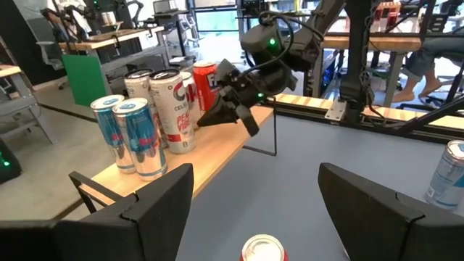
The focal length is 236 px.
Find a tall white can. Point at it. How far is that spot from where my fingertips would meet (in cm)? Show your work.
Where the fingertips would meet: pixel (256, 173), depth ≈ 11.0 cm
Tall white can: pixel (174, 109), depth ≈ 40.3 cm
Ahead = object depth - fingertip depth = 40.3 - 11.0 = 29.3 cm
Right of the fingertips ≈ -11.3 cm
Down from the fingertips ≈ -6.0 cm
Straight-line distance = sqrt(ahead^2 + right^2 + down^2) = sqrt(29.3^2 + (-11.3)^2 + (-6.0)^2) = 32.0 cm
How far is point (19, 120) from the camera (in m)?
2.102
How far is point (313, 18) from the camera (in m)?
0.498
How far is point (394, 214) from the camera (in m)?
0.062
